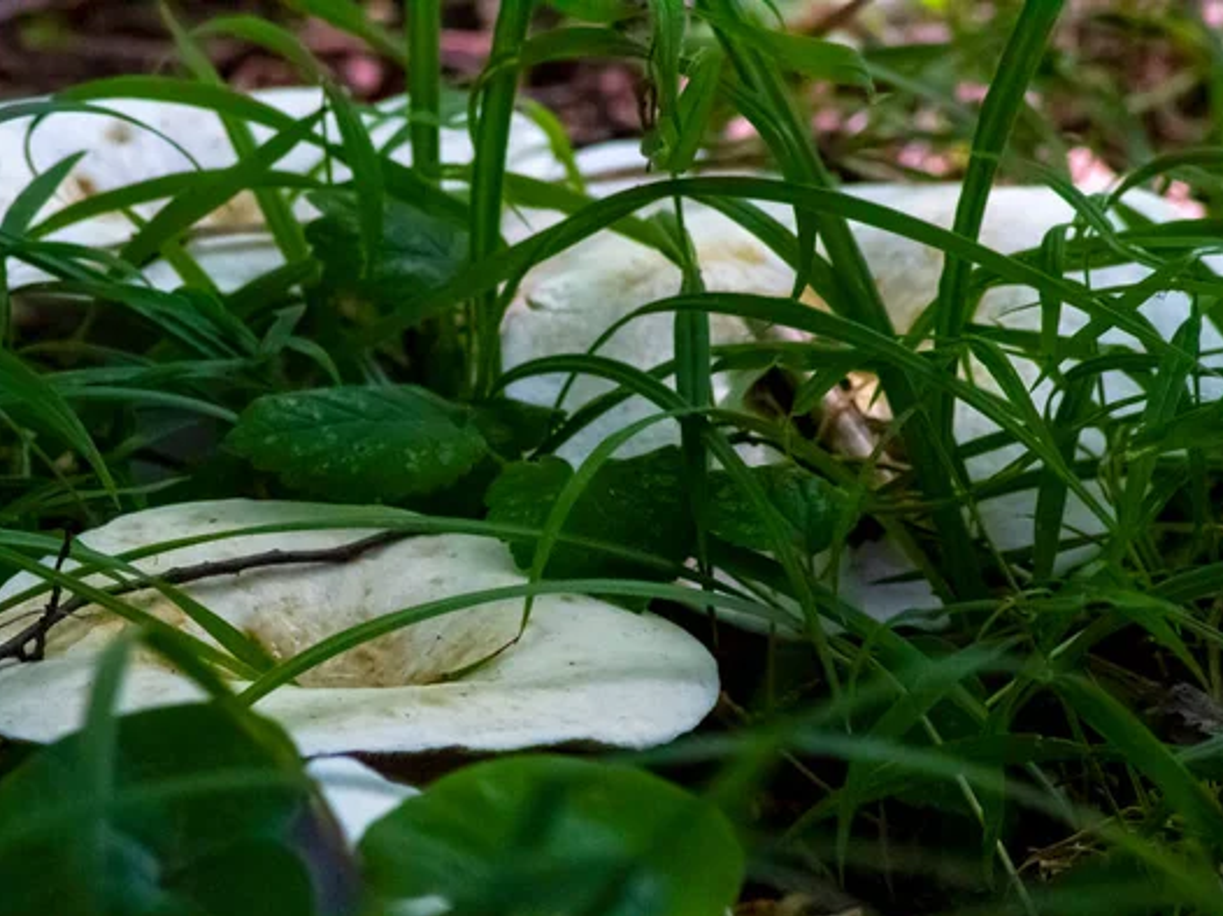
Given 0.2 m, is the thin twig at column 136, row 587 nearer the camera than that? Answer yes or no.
No
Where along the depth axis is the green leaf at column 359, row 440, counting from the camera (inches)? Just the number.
16.4
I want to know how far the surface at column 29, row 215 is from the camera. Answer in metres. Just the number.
0.471
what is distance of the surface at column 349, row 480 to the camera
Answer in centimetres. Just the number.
41.1
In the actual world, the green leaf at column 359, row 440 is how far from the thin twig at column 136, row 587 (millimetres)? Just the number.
60
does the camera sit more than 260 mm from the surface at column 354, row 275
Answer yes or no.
Yes
